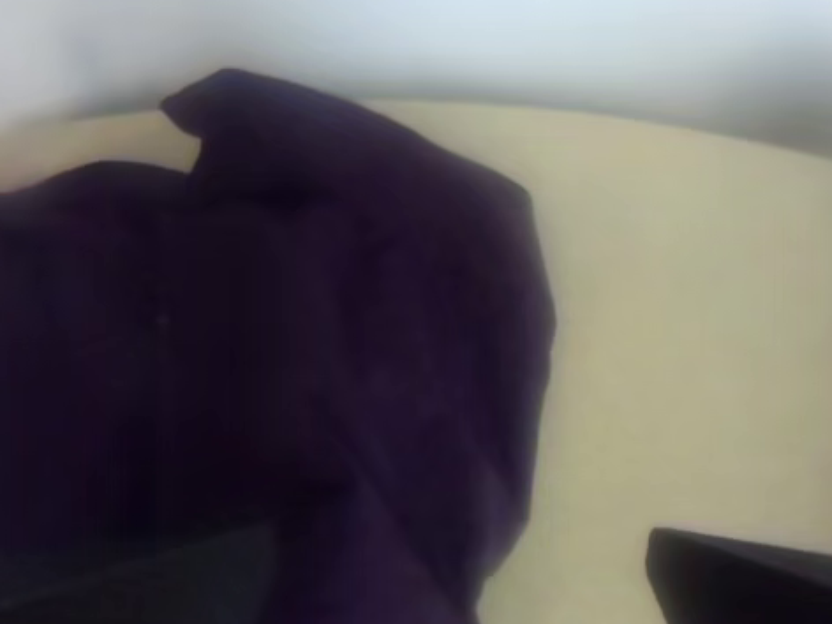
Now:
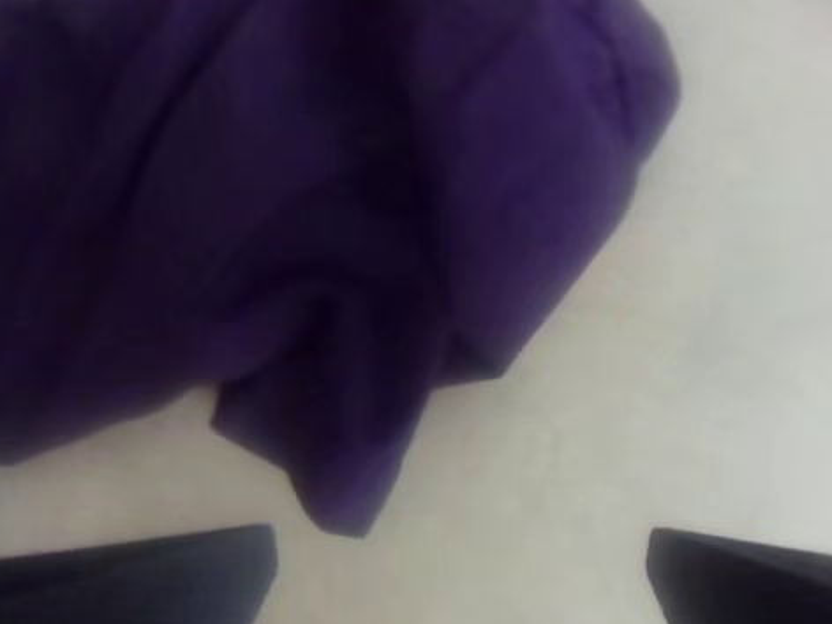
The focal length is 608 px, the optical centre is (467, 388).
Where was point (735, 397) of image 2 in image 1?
out of view
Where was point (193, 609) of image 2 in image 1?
on the gripper
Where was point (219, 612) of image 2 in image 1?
on the gripper
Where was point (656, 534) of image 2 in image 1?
on the gripper
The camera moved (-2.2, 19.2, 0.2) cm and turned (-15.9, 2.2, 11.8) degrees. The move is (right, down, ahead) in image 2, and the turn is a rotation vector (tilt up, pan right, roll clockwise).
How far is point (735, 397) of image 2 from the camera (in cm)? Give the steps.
In image 1: out of view, so can't triangulate
Estimated depth: about 14.7 cm
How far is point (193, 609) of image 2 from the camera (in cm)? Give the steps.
In image 1: it moves with the camera, so can't triangulate
Estimated depth: about 7.7 cm
